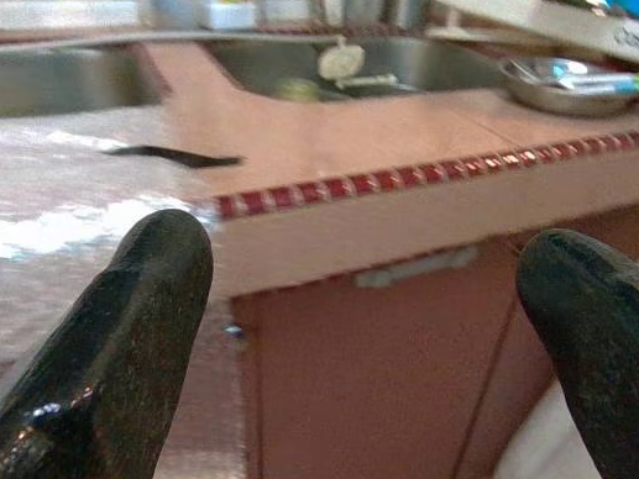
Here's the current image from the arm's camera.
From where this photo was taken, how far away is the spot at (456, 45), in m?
0.78 m
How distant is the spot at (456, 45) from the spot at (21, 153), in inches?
26 in
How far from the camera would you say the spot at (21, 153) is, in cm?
32 cm
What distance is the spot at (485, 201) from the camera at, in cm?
40 cm
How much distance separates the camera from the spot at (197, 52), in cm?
63 cm
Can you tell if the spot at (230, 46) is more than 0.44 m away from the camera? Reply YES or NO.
YES
